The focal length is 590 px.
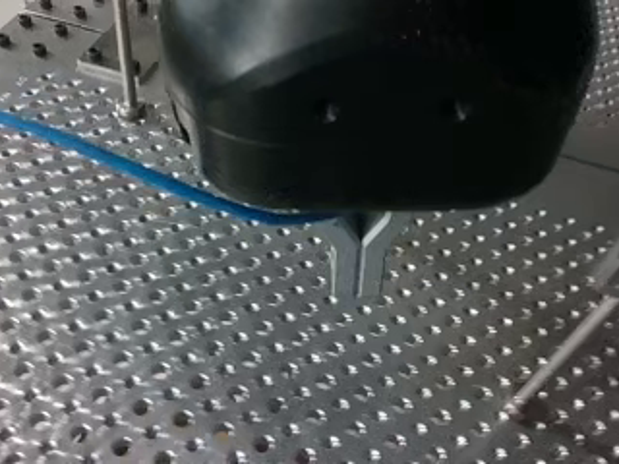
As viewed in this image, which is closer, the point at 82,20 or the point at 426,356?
the point at 426,356

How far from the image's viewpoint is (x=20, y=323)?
0.296 m

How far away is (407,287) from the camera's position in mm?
344

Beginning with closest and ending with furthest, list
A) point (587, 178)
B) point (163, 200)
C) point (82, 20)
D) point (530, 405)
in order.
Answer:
point (530, 405) → point (163, 200) → point (587, 178) → point (82, 20)

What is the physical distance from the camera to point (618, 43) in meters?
0.571

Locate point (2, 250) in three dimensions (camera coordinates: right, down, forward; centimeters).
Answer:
(-16.8, 1.0, 32.4)

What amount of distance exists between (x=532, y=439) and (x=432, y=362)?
0.060 meters

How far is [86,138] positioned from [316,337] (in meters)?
0.207

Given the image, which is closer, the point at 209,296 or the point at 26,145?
the point at 209,296

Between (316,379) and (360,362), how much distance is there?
2.6cm

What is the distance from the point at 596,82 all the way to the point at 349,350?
36.8cm

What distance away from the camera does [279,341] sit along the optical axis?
12.15 inches

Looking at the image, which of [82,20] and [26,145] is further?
[82,20]

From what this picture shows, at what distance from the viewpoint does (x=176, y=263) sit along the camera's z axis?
0.333 meters

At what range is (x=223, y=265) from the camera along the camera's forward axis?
336 mm

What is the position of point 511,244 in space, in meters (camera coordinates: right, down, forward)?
(0.130, 0.008, 0.378)

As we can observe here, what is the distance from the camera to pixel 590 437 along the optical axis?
295mm

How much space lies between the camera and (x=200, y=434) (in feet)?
0.888

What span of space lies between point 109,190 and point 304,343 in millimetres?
156

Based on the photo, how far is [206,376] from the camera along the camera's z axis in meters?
0.291

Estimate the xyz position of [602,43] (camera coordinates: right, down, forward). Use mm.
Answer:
(280, -180, 569)

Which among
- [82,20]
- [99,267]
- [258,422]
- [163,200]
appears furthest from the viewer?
[82,20]

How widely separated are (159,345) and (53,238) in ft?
0.307
